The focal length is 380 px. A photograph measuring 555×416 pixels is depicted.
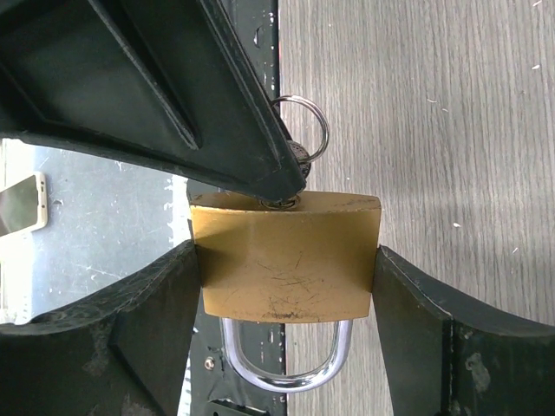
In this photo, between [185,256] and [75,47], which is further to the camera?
[185,256]

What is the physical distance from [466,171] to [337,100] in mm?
103

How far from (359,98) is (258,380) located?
0.190 metres

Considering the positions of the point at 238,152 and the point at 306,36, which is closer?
the point at 238,152

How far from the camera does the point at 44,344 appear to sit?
5.4cm

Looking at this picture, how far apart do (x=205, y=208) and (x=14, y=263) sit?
24.60 inches

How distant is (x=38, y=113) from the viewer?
0.102 metres

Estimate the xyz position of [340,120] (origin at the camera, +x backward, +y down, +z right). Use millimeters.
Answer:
(-267, -62, 45)

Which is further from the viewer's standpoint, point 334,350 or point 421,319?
point 334,350

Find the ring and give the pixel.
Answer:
[312,121]

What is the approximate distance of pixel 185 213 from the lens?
0.361 meters

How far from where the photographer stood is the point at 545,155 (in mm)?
191

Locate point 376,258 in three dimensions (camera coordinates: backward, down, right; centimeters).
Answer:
(-13.5, 1.8, 3.6)

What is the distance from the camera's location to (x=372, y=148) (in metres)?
0.251

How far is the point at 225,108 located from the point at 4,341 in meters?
0.076

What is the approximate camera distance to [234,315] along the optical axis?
149 millimetres

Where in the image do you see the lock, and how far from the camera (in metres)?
(285,258), 0.133 metres

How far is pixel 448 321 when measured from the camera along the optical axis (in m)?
0.074

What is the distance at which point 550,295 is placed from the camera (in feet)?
0.616
